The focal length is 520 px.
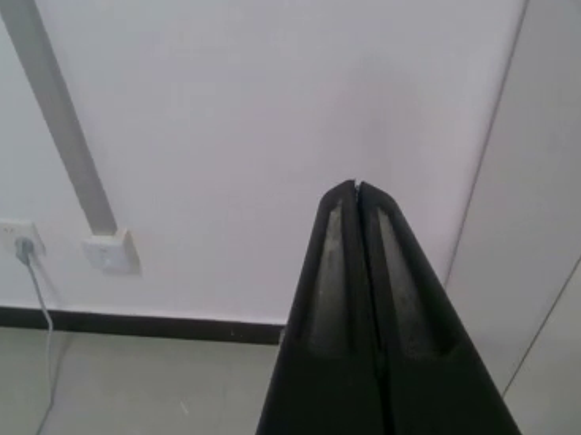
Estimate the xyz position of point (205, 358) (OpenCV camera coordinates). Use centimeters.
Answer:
(-18.0, 30.0, 111.2)

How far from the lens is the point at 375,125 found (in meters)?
0.728

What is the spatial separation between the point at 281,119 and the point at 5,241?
1.947ft

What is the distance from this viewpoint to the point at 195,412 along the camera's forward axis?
1.041 meters

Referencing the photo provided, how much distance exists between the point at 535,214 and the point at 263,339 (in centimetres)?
70.8

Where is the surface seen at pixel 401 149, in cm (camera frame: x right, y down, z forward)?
(16.2, -9.9, 75.2)

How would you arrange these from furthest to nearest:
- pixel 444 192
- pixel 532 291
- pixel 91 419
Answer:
pixel 91 419 > pixel 444 192 > pixel 532 291

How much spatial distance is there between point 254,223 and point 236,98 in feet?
0.794

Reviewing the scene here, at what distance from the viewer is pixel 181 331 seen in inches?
44.07

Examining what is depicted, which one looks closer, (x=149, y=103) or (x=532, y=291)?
(x=532, y=291)

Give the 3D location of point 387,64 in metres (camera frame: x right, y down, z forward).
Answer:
(0.124, -0.196, 0.663)

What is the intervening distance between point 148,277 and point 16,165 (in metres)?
0.309

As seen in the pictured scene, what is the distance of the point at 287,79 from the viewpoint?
69.5 centimetres

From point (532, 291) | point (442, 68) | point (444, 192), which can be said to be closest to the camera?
point (532, 291)

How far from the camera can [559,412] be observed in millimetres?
642

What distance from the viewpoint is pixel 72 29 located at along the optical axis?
2.229 ft

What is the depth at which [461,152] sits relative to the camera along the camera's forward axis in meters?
0.744

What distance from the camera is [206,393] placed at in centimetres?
106.4

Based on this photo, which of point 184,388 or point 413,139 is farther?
point 184,388

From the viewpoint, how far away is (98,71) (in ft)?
2.352

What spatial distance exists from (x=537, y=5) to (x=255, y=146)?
16.09 inches

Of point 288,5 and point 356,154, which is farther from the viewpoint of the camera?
point 356,154

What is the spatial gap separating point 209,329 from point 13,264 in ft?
1.322
